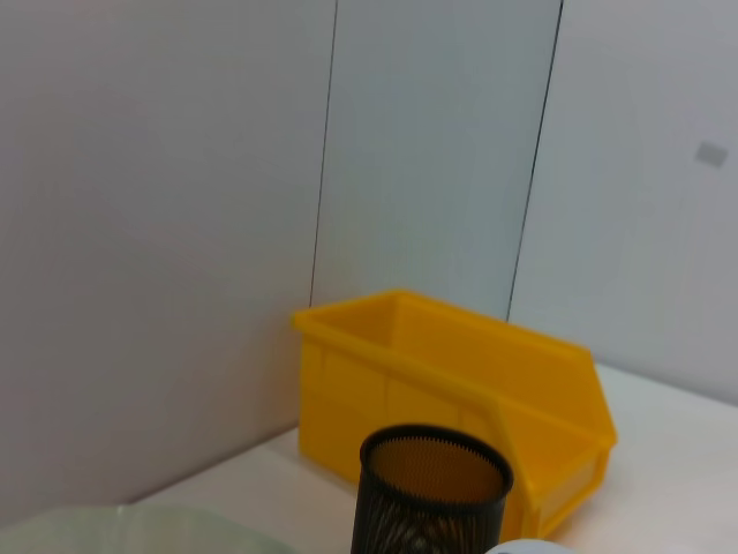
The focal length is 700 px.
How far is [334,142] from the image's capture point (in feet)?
1.913

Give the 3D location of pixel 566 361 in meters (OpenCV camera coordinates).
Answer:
(0.156, 0.062, 0.536)

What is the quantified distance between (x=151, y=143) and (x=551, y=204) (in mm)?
574

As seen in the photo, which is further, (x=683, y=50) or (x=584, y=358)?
(x=683, y=50)

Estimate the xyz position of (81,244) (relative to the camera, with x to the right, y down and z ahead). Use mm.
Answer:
(-166, -21, 420)

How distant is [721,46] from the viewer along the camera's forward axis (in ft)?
2.463

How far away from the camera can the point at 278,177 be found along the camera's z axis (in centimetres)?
53.9

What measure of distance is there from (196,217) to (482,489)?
0.847 ft

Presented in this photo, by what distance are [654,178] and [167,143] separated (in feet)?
1.907

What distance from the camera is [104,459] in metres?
0.471

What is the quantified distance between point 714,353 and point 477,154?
0.349 meters

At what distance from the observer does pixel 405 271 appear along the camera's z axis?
2.348ft

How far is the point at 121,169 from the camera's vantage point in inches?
16.93

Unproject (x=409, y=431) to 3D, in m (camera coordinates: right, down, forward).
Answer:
(0.029, 0.089, 0.416)

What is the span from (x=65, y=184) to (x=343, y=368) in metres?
0.227

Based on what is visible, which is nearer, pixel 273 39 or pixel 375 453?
pixel 375 453

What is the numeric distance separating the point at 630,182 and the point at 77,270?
2.089 feet

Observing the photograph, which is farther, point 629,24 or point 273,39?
point 629,24

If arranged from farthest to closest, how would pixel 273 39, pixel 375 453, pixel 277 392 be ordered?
1. pixel 277 392
2. pixel 273 39
3. pixel 375 453

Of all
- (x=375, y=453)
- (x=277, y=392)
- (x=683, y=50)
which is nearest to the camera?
(x=375, y=453)

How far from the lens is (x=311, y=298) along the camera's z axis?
60.6cm

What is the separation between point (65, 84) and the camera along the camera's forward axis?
15.38 inches

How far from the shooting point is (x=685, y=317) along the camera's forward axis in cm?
81.0
